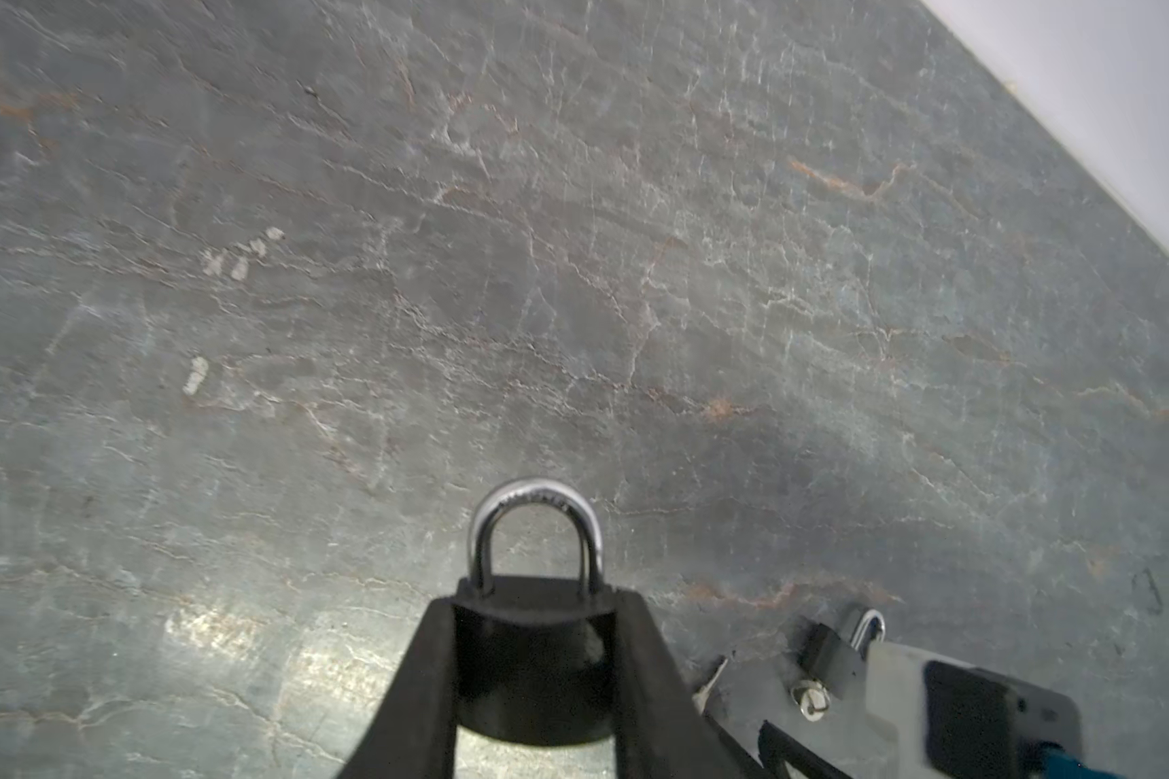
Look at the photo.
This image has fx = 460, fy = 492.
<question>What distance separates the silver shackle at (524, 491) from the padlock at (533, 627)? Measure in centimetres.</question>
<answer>2.3</answer>
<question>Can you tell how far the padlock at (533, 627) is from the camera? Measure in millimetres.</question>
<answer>79</answer>
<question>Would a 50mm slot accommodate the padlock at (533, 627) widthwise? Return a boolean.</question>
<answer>True</answer>
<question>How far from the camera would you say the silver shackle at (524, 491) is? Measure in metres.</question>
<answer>0.093</answer>
